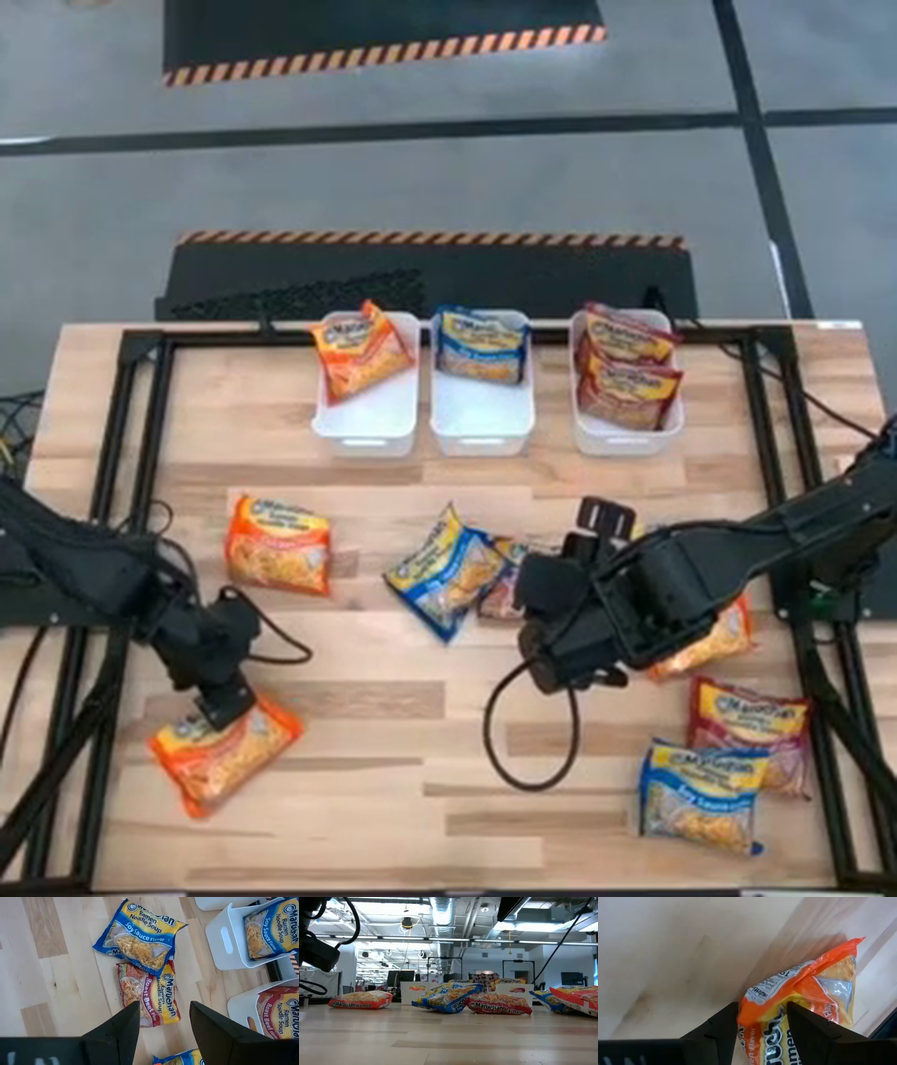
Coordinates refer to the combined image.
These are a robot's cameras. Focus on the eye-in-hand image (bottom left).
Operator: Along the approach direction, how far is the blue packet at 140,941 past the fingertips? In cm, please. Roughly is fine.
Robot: 18
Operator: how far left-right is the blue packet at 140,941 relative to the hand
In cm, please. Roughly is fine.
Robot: left: 3
